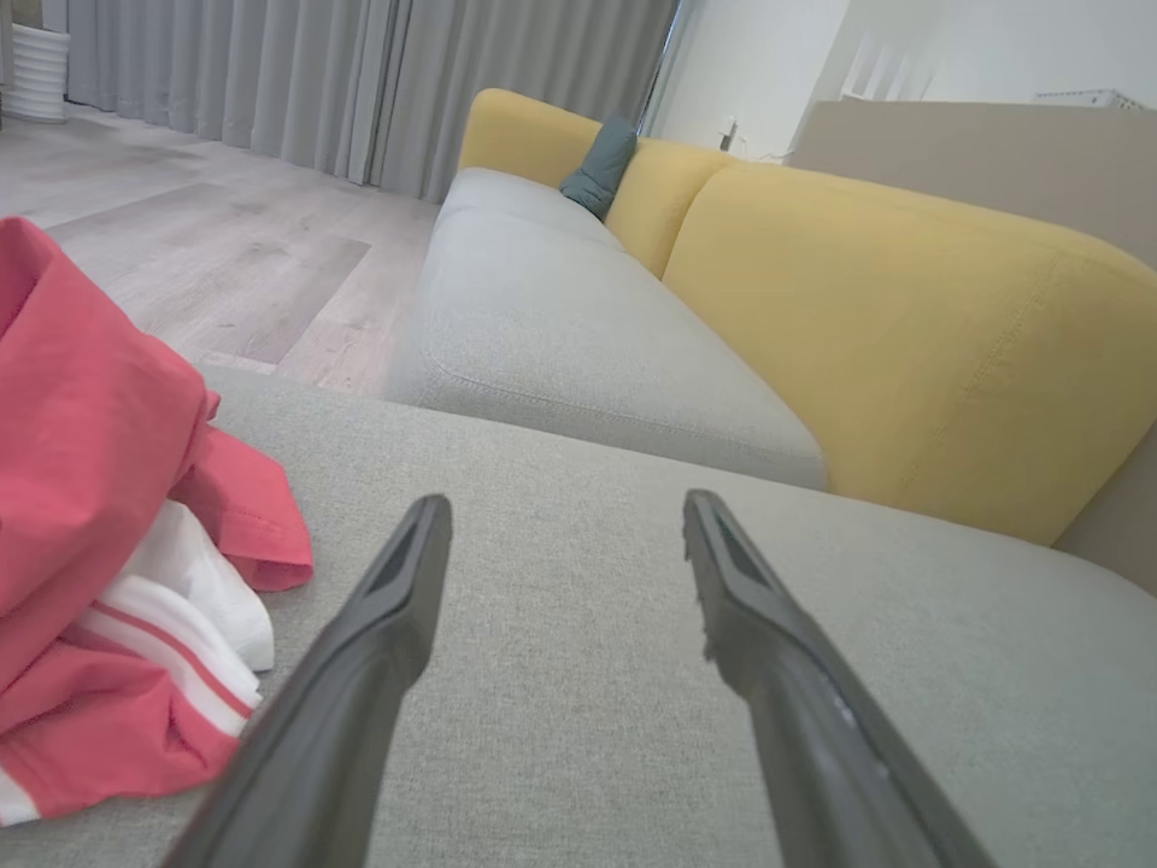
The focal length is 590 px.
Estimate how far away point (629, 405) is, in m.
0.685
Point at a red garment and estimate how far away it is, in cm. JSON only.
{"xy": [3, 432], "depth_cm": 18.1}
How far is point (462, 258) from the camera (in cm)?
100.7
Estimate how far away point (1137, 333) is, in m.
0.624
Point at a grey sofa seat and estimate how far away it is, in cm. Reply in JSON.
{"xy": [1117, 751], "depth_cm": 33.0}
